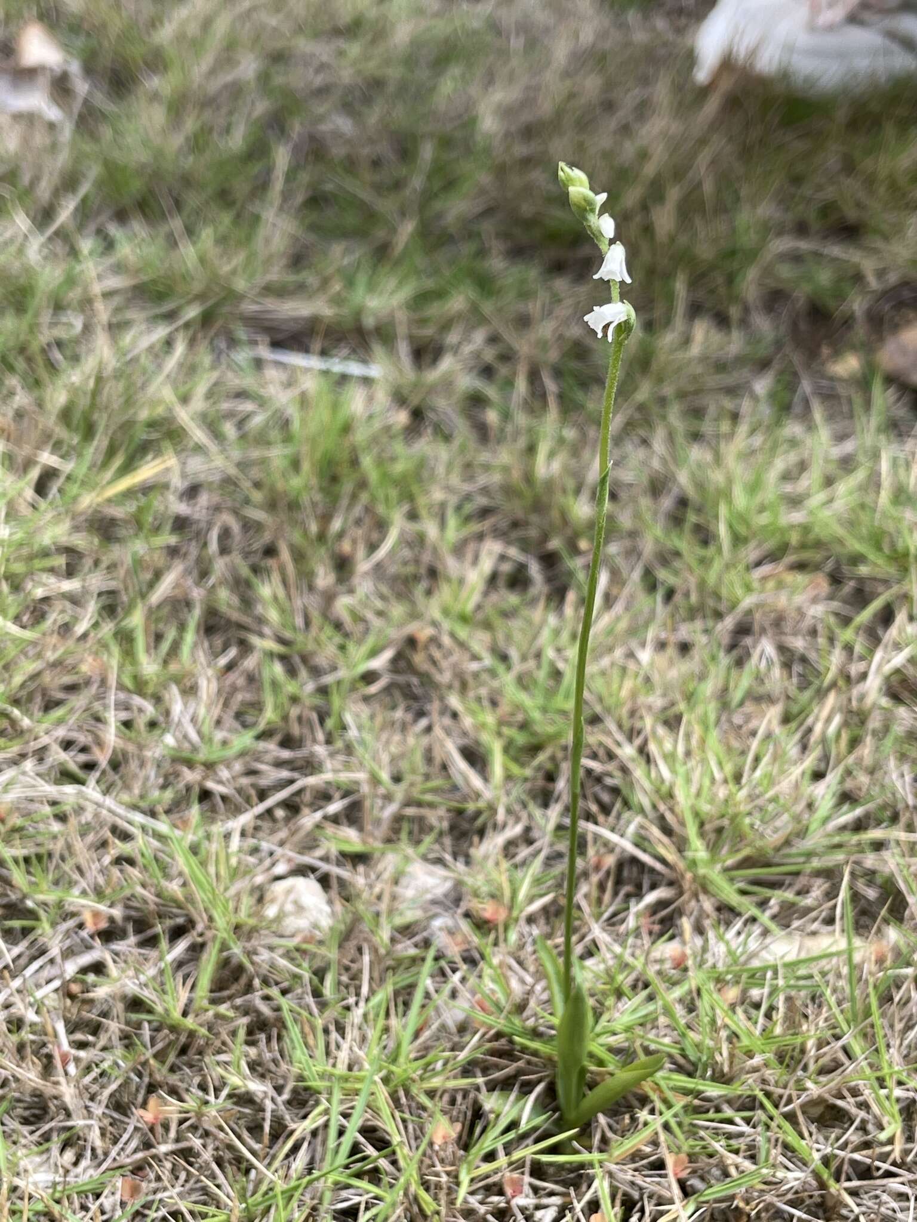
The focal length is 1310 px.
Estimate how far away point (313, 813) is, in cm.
29.1
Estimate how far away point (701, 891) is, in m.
0.276
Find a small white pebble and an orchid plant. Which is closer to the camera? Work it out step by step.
Small white pebble: pixel (297, 907), depth ≈ 27.5 cm
Orchid plant: pixel (568, 975), depth ≈ 22.8 cm
Depths: 22.8 < 27.5
Answer: orchid plant
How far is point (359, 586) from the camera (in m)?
0.333
